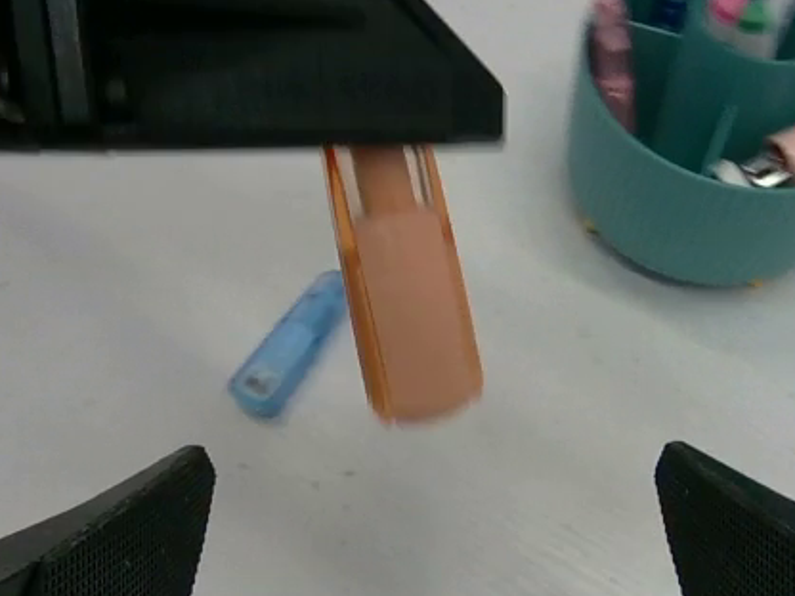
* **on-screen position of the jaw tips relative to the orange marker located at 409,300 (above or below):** Below.
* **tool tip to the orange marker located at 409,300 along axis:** 3.0 cm.
